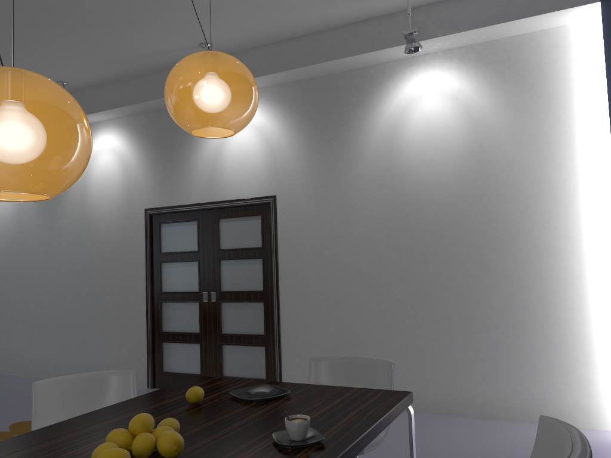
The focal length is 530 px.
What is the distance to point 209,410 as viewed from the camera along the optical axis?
81.8 inches

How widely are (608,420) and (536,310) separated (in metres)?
0.94

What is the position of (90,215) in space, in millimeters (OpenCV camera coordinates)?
(-2663, -167, 6569)

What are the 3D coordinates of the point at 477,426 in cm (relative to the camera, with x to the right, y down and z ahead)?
(138, 158, 424)

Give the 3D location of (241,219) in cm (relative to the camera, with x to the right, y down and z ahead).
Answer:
(-67, -10, 562)

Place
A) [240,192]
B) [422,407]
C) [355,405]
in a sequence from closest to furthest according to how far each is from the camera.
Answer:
1. [355,405]
2. [422,407]
3. [240,192]

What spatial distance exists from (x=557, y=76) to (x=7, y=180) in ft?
14.0

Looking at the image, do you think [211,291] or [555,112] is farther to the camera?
[211,291]

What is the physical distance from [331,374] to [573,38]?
3323 mm

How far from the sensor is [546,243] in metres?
4.27

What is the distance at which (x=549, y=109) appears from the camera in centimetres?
430

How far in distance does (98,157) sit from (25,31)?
80.0 inches

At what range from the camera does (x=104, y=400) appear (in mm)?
2814

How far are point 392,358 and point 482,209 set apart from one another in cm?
155

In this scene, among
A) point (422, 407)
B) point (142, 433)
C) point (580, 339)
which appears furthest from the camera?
point (422, 407)

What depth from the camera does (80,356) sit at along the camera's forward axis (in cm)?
654

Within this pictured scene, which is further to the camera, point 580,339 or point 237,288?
point 237,288

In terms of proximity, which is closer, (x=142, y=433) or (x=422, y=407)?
(x=142, y=433)

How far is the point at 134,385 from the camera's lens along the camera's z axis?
2862 mm

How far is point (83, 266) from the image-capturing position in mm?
6582

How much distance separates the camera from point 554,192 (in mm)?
4260

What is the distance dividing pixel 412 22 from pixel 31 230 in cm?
551

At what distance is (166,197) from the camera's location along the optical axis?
6.04 meters
